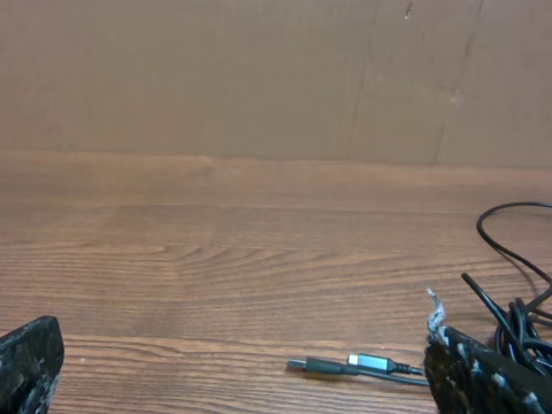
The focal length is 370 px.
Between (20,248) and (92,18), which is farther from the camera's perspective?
(92,18)

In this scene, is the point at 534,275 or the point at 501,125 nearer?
the point at 534,275

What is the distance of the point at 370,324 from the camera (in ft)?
1.050

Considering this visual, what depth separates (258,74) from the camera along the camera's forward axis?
53.8 cm

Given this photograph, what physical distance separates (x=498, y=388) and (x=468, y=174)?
0.597 metres

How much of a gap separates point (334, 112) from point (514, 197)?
0.279m

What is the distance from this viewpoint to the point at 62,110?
0.553 meters

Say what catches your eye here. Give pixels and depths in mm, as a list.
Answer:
- brown cardboard wall (224,69): 532 mm
- knot (524,334): 275 mm

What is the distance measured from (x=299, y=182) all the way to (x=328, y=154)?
0.330 feet

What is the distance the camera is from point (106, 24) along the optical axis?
49.5 cm

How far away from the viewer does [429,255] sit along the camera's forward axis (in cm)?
41.0

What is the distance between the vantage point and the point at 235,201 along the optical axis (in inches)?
18.99

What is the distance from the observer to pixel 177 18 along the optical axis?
496 millimetres

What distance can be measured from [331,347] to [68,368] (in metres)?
0.198

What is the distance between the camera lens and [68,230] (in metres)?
0.403

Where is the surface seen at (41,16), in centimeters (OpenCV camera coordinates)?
(-32.0, -26.1, 48.5)

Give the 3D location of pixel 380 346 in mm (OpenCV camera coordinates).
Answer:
(82, 111, 302)

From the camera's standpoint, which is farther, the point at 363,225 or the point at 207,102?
the point at 207,102
